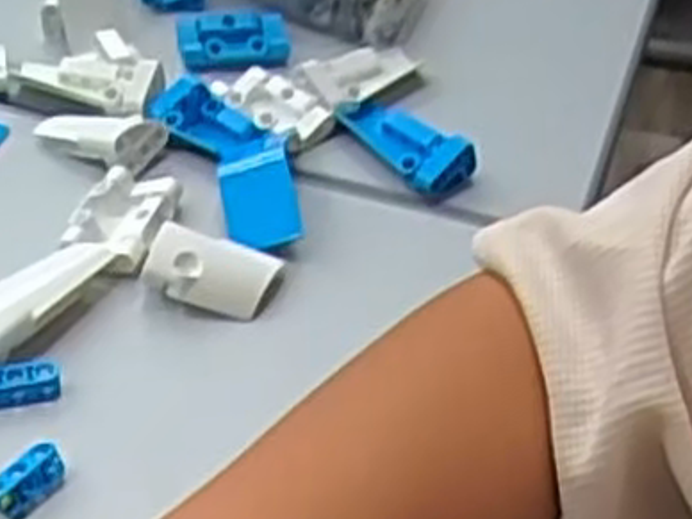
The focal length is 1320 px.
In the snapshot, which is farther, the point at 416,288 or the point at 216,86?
the point at 216,86

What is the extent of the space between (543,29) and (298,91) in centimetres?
16.0

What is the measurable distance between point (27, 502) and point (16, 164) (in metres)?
0.187

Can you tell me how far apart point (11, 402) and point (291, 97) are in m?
0.204

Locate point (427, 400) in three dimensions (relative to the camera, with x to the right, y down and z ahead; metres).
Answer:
(0.022, 0.038, 0.353)

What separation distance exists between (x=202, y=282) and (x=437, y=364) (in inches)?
6.13

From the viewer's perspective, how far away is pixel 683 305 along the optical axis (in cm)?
34.1

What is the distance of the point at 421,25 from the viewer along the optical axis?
648 mm

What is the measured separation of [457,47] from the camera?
65.3cm

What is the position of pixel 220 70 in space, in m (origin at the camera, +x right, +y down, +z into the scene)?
(-0.058, -0.087, 0.614)

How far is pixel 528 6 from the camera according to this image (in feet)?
2.274

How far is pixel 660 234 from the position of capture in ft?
1.135

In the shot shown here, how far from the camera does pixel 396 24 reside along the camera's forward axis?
2.098ft

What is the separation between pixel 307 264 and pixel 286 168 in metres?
0.048

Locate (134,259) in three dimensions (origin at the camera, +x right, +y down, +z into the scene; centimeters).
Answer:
(-8.1, 0.0, 50.8)

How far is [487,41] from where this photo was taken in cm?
67.1

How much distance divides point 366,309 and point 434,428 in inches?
6.91

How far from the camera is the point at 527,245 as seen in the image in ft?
1.279

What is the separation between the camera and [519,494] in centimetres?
36.2
